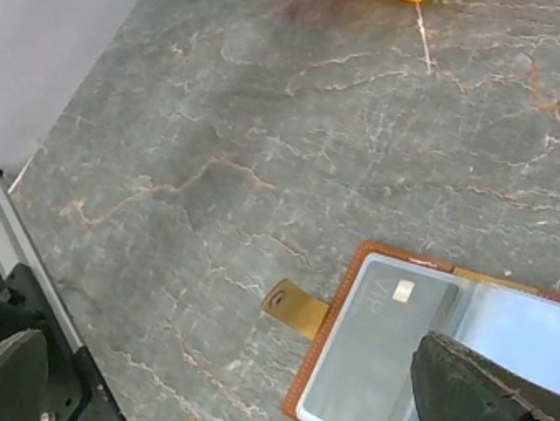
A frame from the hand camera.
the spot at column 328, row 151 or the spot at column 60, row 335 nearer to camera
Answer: The spot at column 328, row 151
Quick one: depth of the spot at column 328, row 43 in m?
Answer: ~0.459 m
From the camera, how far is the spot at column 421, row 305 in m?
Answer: ~0.314 m
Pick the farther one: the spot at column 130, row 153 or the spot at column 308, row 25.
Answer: The spot at column 130, row 153
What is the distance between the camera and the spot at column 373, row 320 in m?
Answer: ~0.326 m
